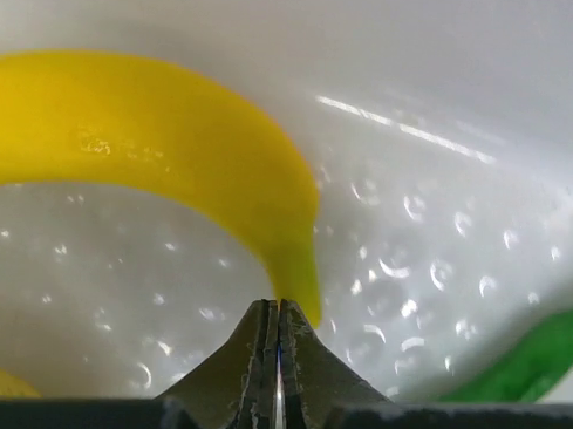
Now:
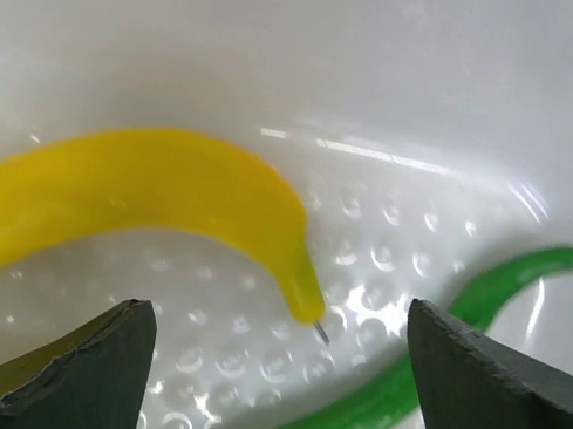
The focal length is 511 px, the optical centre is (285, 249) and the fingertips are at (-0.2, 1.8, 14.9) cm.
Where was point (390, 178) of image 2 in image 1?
[460, 175]
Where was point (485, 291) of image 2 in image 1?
[564, 335]
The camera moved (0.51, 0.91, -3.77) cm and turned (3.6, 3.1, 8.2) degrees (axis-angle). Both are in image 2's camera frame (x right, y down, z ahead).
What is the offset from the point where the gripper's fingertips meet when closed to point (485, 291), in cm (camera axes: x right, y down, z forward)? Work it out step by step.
In image 1: (564, 335)
Lens distortion: small
Without the rotation = (564, 335) rotated by (-3.6, -3.1, -8.2) degrees = (543, 327)
Parallax in x = 543 - 485 = 58 px
Pixels from centre = 543 - 285 = 258 px
Depth = (focal length · move right - pixels from centre · move ahead) / parallax = (511 · 0.51 - 258 · (-3.77)) / 58 = (260.61 - (-972.66)) / 58 = 1233.27 / 58 = 21.3 cm
Right of the camera = (x - centre x) · depth / focal length = (485 - 285) · 21.3 / 511 = 8.3 cm
Down from the camera = (y - centre y) · depth / focal length = (291 - 249) · 21.3 / 511 = 1.8 cm
From the fingertips = (right, down, depth) - fingertips = (8.3, 1.8, 21.3) - (-0.2, 1.8, 14.9) = (8.5, 0.0, 6.4) cm
Would the fingertips close on that exact spot? no
